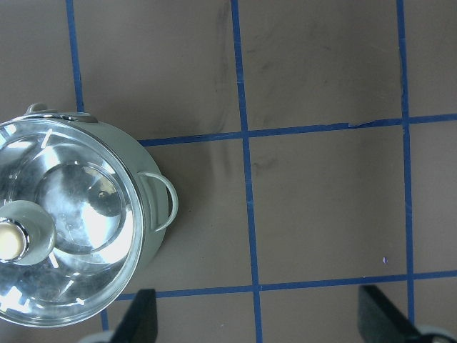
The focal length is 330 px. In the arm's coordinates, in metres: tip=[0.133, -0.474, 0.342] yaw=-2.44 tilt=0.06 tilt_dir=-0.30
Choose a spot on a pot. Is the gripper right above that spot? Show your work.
Pot: at (84, 217)
Going straight down, the gripper lands at: (247, 201)
Error right in the image ≈ -0.228 m
Error up in the image ≈ -0.014 m
Image right, in the arm's axes = (cos(yaw), sin(yaw)) = (cos(-2.44), sin(-2.44)) = (-0.764, -0.645)
Image up, in the arm's axes = (-sin(yaw), cos(yaw)) = (0.645, -0.764)
Move = error right × image right + error up × image up = -0.228 × (-0.764, -0.645) + (-0.014) × (0.645, -0.764) = (0.165, 0.158) m
New position = tip + move = (0.133, -0.474) + (0.165, 0.158) = (0.298, -0.316) m
Distance to move = √(0.165² + 0.158²) = 0.228 m
Lined up (within 0.02 m)? 0.228 ≥ 0.02, so no
